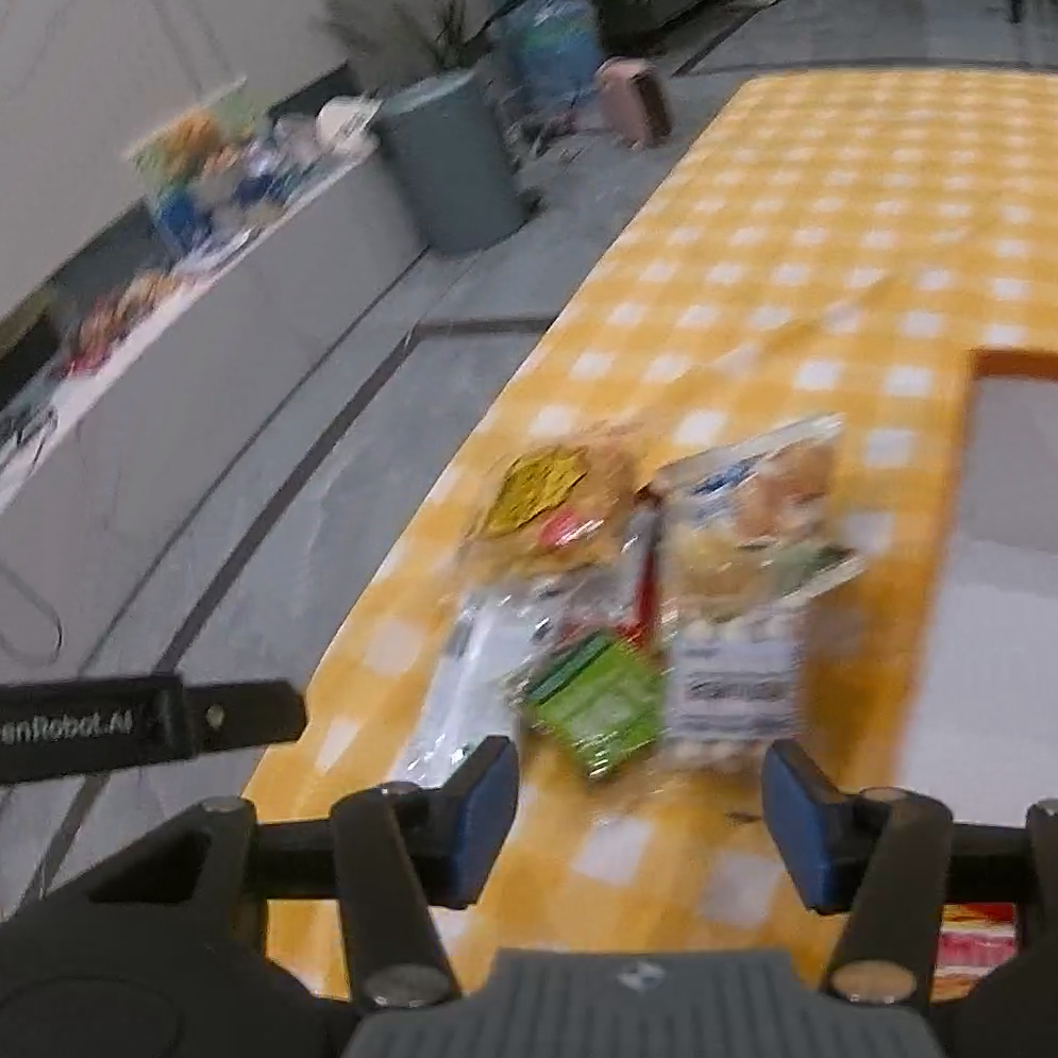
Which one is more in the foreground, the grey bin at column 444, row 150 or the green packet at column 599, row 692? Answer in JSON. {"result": "green packet"}
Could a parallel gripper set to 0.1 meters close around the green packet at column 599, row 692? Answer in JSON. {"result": true}
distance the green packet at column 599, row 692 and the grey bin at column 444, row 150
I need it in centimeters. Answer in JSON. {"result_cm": 156.3}
